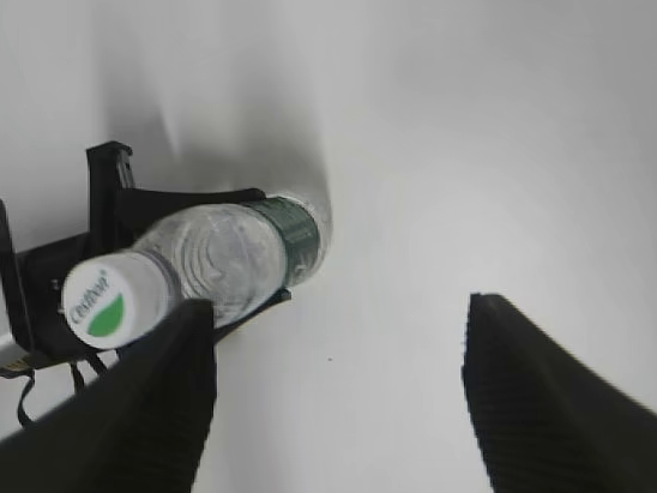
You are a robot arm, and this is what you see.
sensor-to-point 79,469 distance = 7 centimetres
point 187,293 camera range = 24 centimetres
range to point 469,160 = 33 centimetres
